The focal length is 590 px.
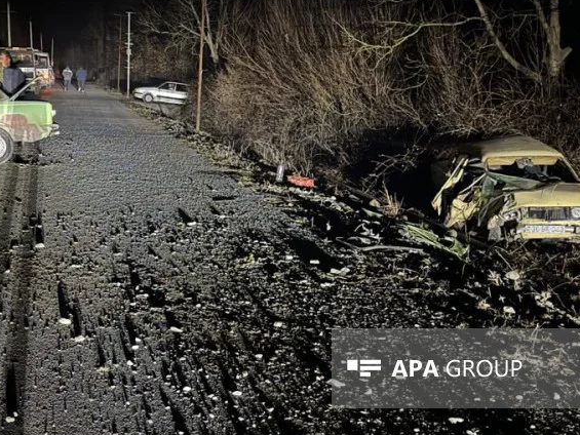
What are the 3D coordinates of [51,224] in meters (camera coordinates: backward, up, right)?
(-7.31, -0.09, -3.10)

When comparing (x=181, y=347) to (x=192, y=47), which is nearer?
(x=181, y=347)

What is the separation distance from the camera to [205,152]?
47.6ft

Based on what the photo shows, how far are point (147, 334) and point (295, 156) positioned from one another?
982cm

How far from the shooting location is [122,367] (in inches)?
169

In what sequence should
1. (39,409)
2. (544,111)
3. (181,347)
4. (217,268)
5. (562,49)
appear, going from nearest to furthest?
(39,409) → (181,347) → (217,268) → (544,111) → (562,49)

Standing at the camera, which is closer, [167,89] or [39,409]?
[39,409]

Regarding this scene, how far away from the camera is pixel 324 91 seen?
1758 centimetres

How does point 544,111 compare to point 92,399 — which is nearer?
point 92,399

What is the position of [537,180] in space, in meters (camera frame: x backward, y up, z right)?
(-8.60, 0.50, 3.32)

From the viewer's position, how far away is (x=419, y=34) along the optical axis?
1766 centimetres

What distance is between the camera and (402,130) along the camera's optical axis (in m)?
16.3

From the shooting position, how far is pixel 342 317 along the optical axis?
558 centimetres

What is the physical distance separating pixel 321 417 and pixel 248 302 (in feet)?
5.98

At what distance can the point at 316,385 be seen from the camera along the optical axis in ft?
14.5

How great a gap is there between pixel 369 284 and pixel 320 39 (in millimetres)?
13725

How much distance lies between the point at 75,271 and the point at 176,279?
1.06m

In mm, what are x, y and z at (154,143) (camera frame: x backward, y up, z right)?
(-15332, 1976, -3625)

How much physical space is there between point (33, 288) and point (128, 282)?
93 cm

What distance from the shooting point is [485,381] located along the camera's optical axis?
4821 millimetres

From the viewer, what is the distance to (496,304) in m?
6.24

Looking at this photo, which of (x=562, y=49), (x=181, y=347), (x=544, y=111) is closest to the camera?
(x=181, y=347)

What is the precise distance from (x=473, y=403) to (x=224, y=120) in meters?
17.4
